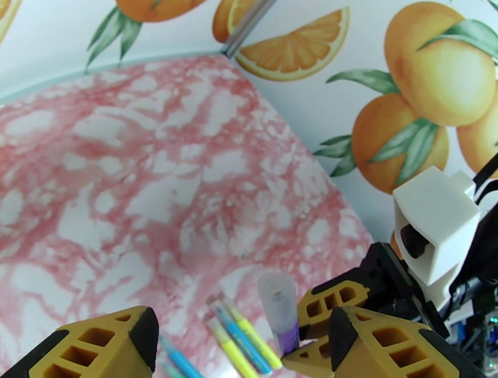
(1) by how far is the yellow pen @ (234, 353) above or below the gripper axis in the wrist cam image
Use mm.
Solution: 225 millimeters down.
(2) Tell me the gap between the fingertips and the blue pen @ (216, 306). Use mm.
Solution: 245 millimeters.
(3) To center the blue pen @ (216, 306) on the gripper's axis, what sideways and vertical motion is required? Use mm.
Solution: 35 millimeters left and 188 millimeters down.
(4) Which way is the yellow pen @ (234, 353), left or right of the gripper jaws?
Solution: Left.
